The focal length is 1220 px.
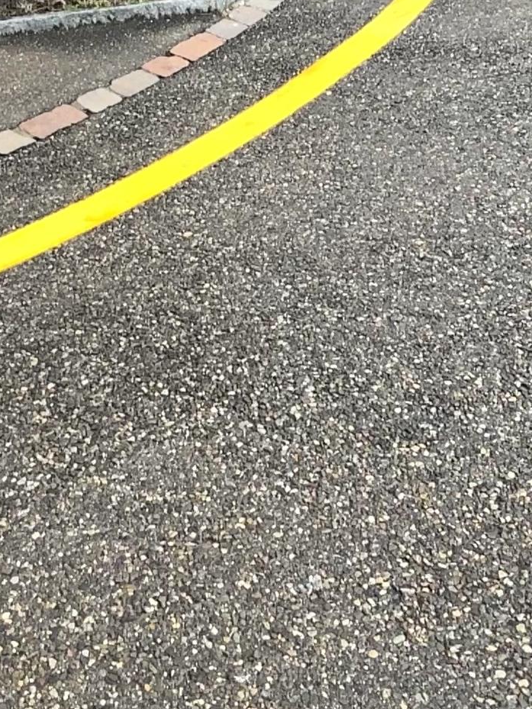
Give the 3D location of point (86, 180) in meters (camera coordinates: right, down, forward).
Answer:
(-0.53, -0.52, 3.58)

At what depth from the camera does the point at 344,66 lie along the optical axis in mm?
4262

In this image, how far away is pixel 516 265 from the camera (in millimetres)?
3053

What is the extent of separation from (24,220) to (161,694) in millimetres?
1754

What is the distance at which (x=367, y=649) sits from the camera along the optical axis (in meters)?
2.01

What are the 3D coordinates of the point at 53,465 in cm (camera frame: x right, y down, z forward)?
(-42, 22, 245)

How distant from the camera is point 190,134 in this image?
12.6 ft

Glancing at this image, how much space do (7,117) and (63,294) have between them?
47.6 inches

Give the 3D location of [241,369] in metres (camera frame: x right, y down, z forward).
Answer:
(-0.05, 0.03, 2.72)

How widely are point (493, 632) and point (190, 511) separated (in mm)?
599

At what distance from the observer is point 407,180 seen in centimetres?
350

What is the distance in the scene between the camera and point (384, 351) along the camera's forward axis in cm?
275

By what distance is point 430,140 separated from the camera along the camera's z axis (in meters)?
3.73

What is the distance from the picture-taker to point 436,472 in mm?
2378

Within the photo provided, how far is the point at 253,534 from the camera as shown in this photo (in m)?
2.25
